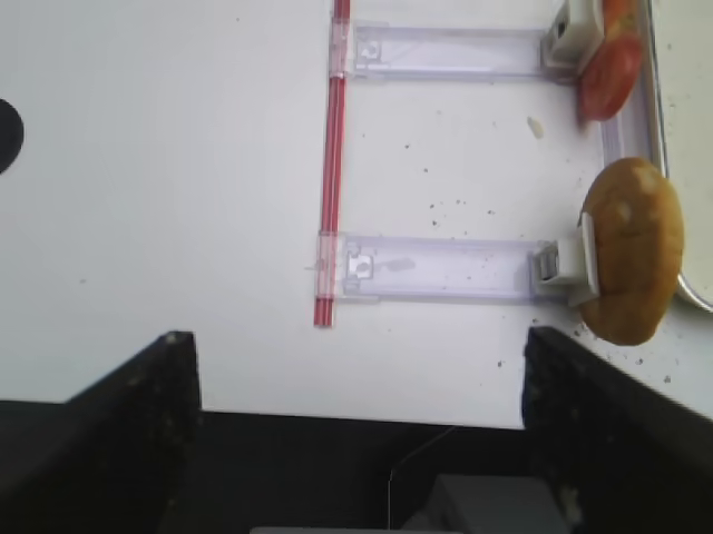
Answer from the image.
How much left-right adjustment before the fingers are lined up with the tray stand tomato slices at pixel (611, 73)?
0.135 meters right

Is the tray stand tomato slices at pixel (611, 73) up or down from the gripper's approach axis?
up

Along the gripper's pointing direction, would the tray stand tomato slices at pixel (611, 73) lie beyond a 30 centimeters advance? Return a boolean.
false

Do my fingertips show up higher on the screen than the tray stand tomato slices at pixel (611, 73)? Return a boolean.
false

